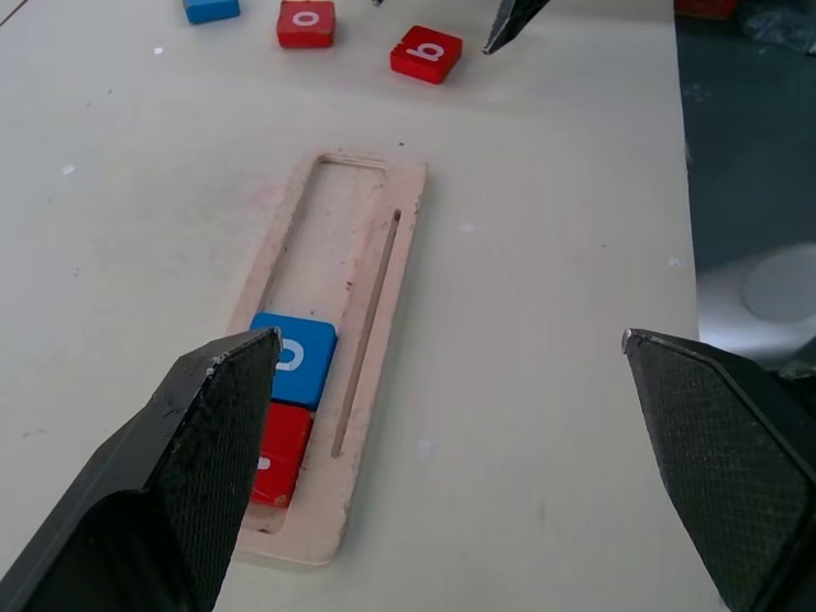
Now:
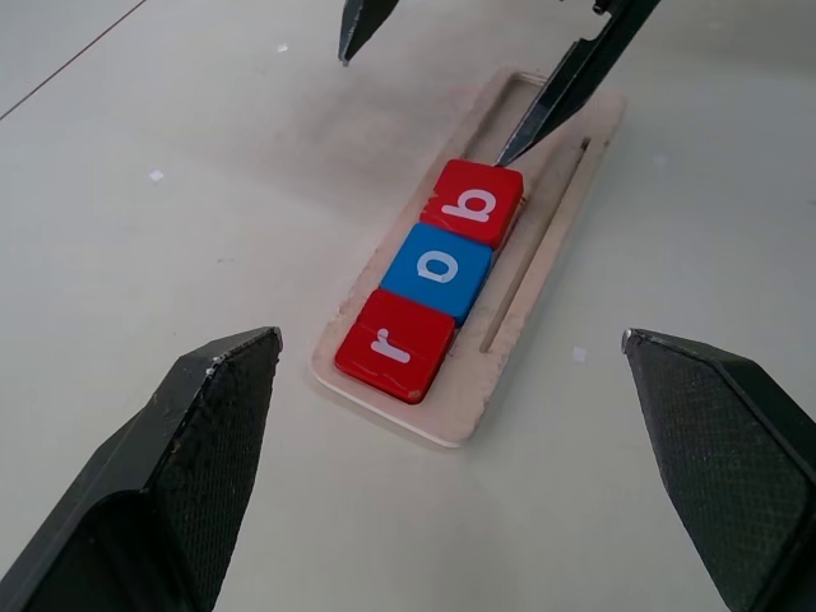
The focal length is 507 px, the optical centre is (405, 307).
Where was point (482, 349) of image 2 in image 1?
[334, 454]
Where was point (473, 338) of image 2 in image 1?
[323, 444]
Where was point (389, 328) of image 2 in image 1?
hidden
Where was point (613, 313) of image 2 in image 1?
[452, 381]
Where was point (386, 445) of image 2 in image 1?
[256, 582]
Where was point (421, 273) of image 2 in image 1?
hidden
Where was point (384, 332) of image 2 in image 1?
hidden
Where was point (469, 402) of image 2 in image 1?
[330, 513]
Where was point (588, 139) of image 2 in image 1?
[399, 211]
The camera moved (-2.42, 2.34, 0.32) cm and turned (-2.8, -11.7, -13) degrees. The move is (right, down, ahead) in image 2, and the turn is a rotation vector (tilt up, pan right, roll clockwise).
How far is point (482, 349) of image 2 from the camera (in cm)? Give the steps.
Same point in image 1: (334, 454)
Lens distortion: small
Corrected for the turn = (334, 454) rotated by (2.8, 11.7, 13) degrees = (410, 418)
Parallax in x = 410 - 482 = -72 px
Pixels from centre = 410 - 405 = 5 px
Depth = (focal length * move right - pixels from centre * move ahead) / parallax = (507 * (-2.42) - 5 * 0.32) / (-72) = (-1226.94 - 1.6) / (-72) = -1228.54 / (-72) = 17.1 cm
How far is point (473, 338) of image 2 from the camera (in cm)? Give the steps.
Same point in image 1: (323, 444)
Lens distortion: small
Corrected for the turn = (323, 444) rotated by (2.8, 11.7, 13) degrees = (402, 406)
Parallax in x = 402 - 473 = -71 px
Pixels from centre = 402 - 405 = -3 px
Depth = (focal length * move right - pixels from centre * move ahead) / parallax = (507 * (-2.42) - (-3) * 0.32) / (-71) = (-1226.94 - (-0.96)) / (-71) = -1225.98 / (-71) = 17.3 cm
